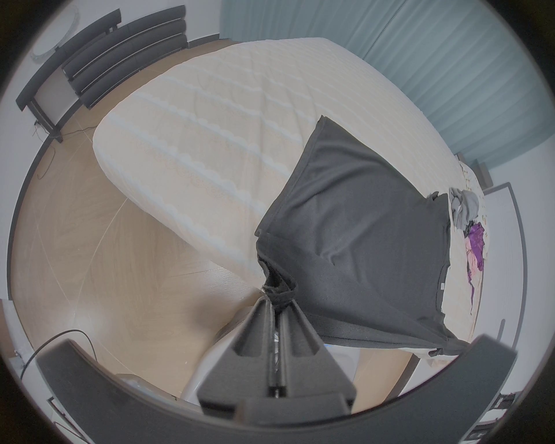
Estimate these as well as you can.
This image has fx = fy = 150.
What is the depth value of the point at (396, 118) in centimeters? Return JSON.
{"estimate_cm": 43.3}
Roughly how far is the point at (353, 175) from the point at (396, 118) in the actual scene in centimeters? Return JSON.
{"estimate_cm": 49.3}
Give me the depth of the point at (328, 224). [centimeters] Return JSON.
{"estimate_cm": 23.4}
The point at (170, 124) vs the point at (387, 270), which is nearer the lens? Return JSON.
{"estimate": "point at (170, 124)"}
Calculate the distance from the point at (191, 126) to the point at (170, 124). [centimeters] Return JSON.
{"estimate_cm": 4.5}
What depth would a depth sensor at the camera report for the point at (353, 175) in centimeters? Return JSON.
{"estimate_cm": 27.5}
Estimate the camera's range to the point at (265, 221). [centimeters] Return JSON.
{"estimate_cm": 21.6}
